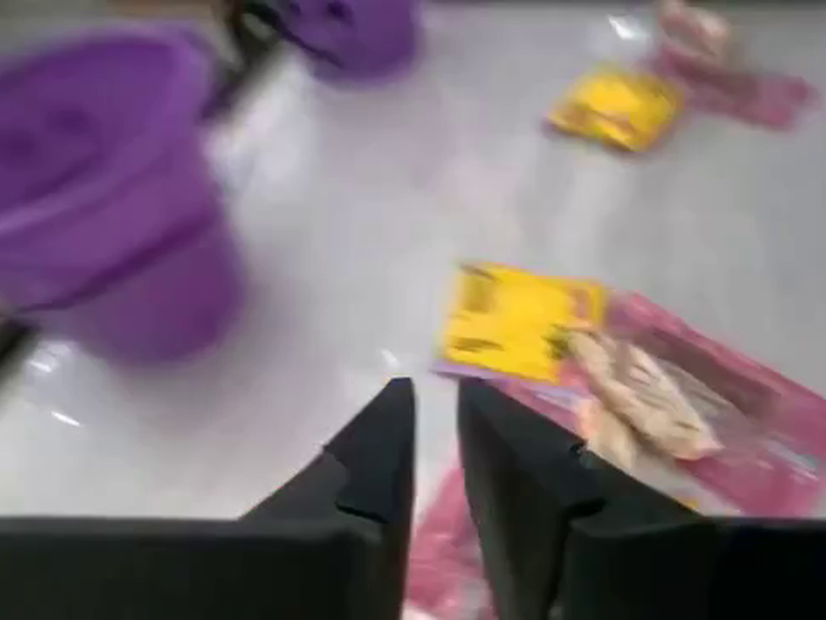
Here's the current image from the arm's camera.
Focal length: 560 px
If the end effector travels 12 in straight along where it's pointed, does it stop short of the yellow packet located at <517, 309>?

Nope.

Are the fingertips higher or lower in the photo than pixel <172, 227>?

The fingertips are lower in the photo.

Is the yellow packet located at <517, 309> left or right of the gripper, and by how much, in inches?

Roughly 2 in right for the yellow packet located at <517, 309>.

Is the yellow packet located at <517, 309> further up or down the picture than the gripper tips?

The yellow packet located at <517, 309> is further up in the picture.

